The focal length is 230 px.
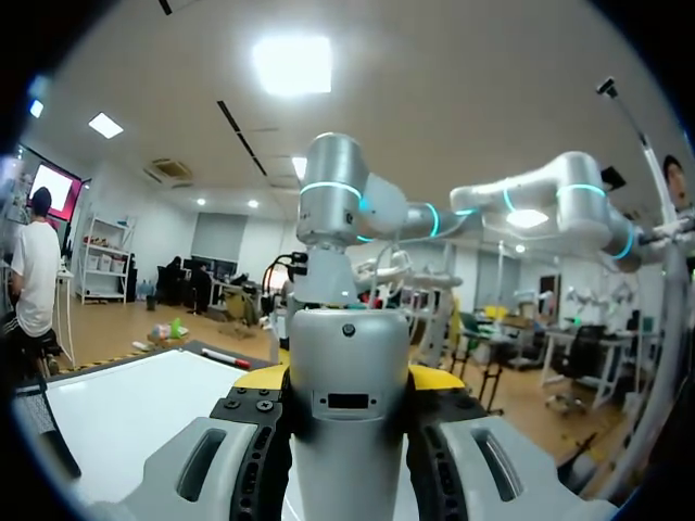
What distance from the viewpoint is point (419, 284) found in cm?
177.6

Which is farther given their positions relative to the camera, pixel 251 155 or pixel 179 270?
pixel 179 270

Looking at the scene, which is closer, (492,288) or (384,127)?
(384,127)

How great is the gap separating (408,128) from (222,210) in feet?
14.98

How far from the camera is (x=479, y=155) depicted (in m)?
2.11

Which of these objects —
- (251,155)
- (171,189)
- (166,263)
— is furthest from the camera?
(166,263)

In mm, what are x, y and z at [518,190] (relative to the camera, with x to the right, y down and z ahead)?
(402, -191, 430)

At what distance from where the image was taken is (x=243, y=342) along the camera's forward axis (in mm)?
2969

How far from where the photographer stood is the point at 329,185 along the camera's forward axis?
1.072 ft

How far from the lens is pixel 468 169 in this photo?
244.7cm

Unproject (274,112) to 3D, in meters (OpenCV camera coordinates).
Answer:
(-0.812, -1.610, 1.864)

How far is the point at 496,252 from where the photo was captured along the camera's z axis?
436.3 cm

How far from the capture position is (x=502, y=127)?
60.80 inches

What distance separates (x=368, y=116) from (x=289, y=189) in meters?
2.24

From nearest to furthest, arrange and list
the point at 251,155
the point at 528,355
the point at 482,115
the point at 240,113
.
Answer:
the point at 482,115
the point at 240,113
the point at 251,155
the point at 528,355

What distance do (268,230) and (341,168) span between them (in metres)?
4.97

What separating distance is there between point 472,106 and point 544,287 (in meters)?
4.76

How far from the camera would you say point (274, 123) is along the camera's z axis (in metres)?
2.04

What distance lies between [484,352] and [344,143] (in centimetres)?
392.2

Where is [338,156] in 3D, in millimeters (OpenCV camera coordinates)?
(-24, -179, 337)

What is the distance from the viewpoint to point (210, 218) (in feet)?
15.71

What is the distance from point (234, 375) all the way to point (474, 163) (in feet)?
9.64
